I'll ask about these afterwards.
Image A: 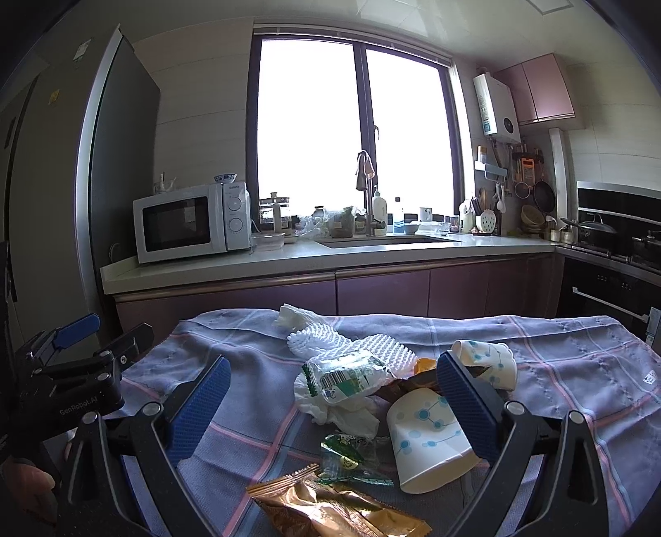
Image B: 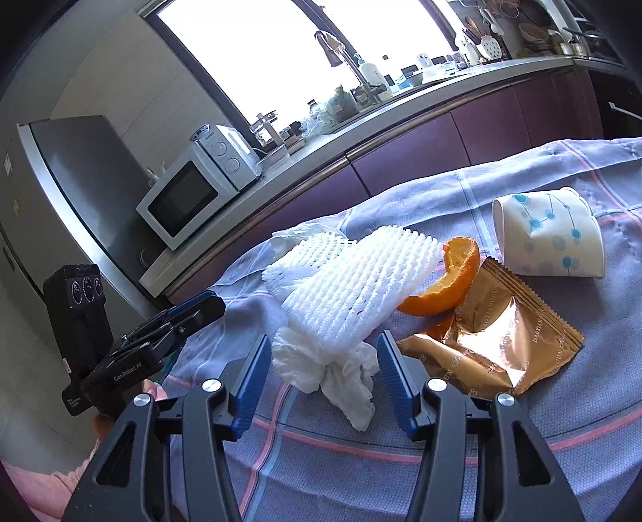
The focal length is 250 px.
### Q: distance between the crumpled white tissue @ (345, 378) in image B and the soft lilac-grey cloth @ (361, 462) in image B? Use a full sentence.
Going straight from the crumpled white tissue @ (345, 378) in image B to the soft lilac-grey cloth @ (361, 462) in image B covers 5.7 centimeters.

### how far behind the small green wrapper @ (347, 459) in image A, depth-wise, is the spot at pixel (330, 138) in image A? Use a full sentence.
Taking the small green wrapper @ (347, 459) in image A as the reference, the spot at pixel (330, 138) in image A is farther away by 114.2 centimeters.

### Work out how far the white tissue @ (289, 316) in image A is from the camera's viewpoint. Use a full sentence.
The white tissue @ (289, 316) in image A has a depth from the camera of 39.7 centimeters.

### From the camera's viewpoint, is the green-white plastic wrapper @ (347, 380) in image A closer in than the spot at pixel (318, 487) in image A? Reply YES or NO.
NO.

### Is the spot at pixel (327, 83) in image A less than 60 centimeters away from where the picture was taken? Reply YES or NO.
NO.

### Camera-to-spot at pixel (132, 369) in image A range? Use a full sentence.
Relative to the camera, the spot at pixel (132, 369) in image A sits at a depth of 29.2 centimeters.

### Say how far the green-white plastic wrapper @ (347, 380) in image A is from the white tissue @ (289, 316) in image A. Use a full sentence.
In the real scene, the green-white plastic wrapper @ (347, 380) in image A and the white tissue @ (289, 316) in image A are separated by 20.4 centimeters, point to point.

